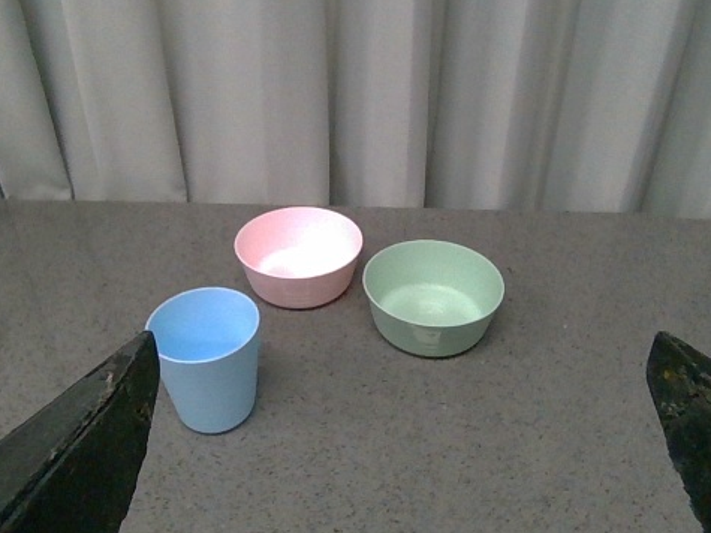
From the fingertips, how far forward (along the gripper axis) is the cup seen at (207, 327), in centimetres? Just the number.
26.8
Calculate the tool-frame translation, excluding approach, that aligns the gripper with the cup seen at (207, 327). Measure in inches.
4.3 to the left, then 9.0 down
